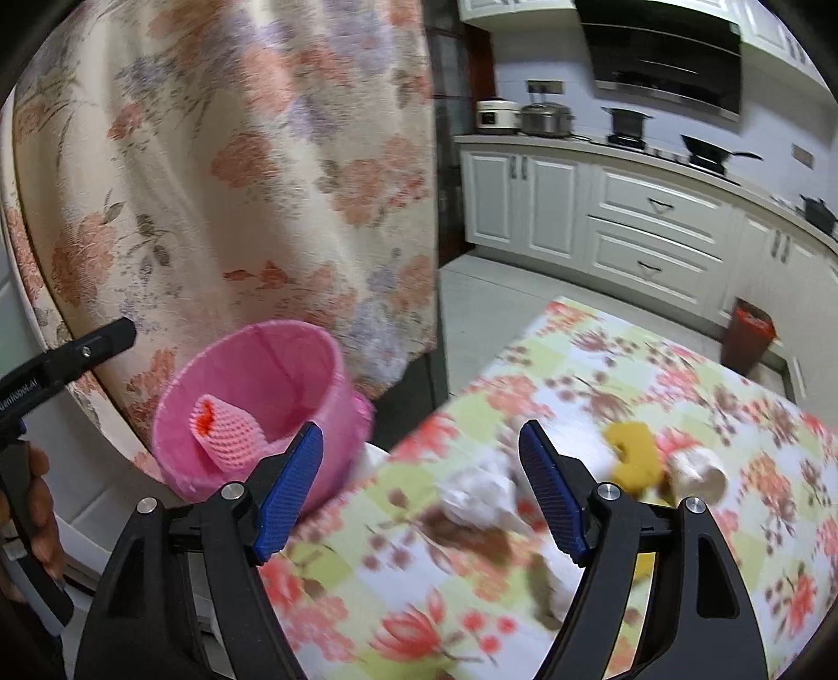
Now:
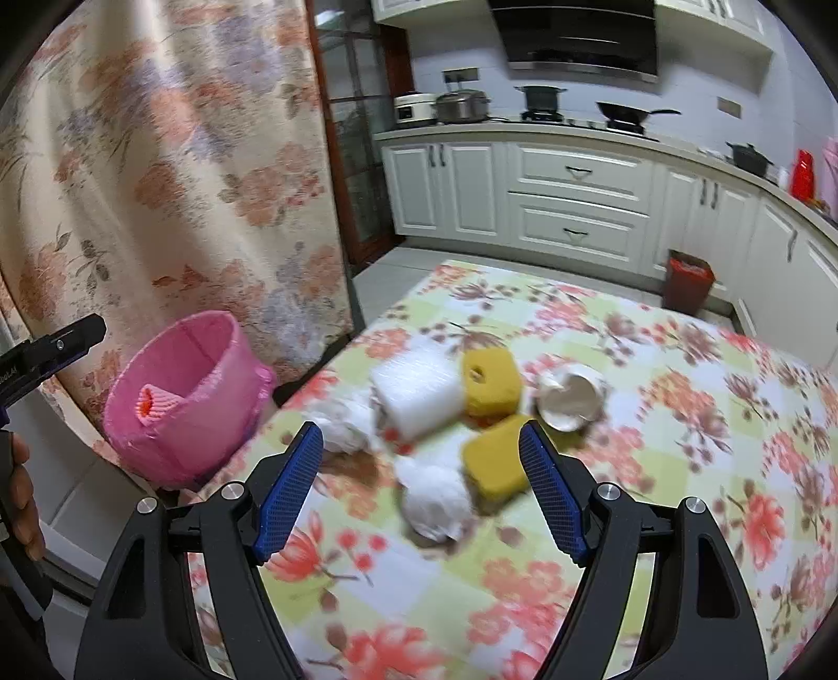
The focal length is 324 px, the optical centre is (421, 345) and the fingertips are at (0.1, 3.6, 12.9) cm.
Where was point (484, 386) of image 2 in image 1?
[628, 467]
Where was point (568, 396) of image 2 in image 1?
[702, 485]
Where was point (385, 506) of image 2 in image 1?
[518, 588]
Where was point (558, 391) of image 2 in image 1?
[697, 481]
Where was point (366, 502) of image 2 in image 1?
[496, 583]
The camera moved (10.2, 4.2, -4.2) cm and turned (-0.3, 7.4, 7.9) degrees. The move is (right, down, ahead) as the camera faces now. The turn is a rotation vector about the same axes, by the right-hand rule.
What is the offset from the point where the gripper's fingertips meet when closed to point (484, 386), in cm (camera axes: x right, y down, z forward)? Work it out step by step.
In image 1: (628, 467)
Lens distortion: too large to triangulate
Depth by eye ≈ 28.3 cm
Right of the camera ≈ 5.7 cm
Down from the camera ≈ 3.7 cm
Offset = (right, down, depth) − fingertips = (5.7, 3.7, 28.3) − (0.1, 3.6, 12.9) = (5.6, 0.1, 15.4) cm
If I closed now, would that point be between the fingertips? no
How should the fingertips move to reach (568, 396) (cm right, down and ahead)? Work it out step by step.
In image 1: (702, 485)
Lens distortion: too large to triangulate
Depth by eye ≈ 24.3 cm
Right of the camera ≈ 12.0 cm
Down from the camera ≈ 4.1 cm
Offset = (right, down, depth) − fingertips = (12.0, 4.1, 24.3) − (0.1, 3.6, 12.9) = (11.9, 0.5, 11.4) cm
If I closed now, would that point be between the fingertips? no
